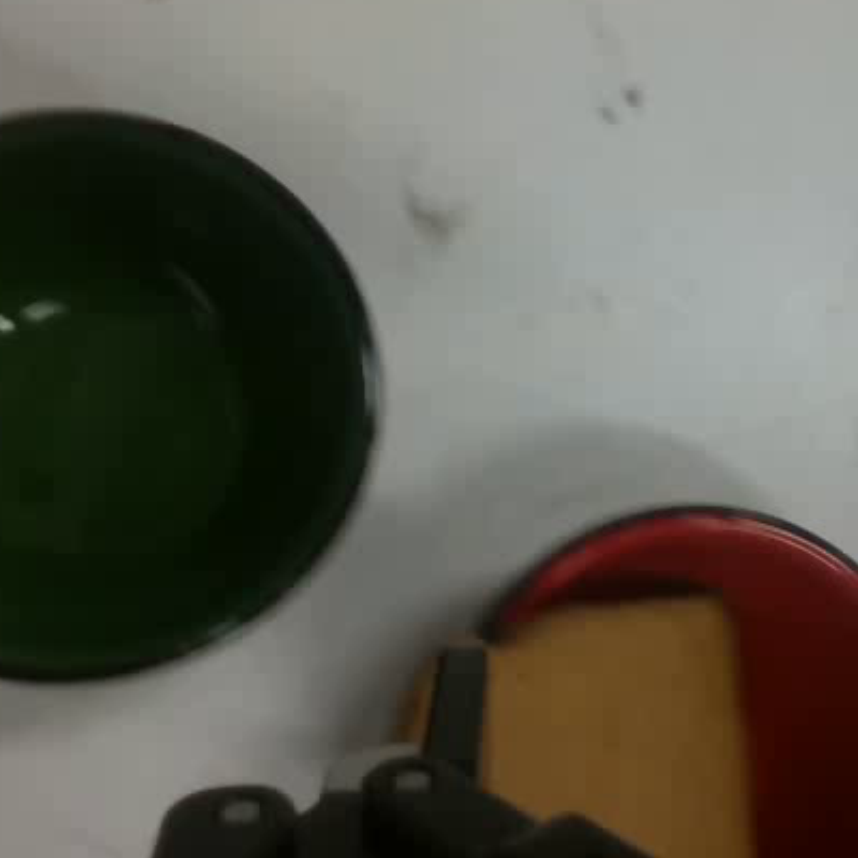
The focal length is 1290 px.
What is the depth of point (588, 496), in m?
0.411
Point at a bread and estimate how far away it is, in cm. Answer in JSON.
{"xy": [616, 732], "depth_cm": 33.9}
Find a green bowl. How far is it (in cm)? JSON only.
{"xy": [82, 387], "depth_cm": 37.0}
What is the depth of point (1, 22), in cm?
38.7
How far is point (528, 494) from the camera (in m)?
0.407
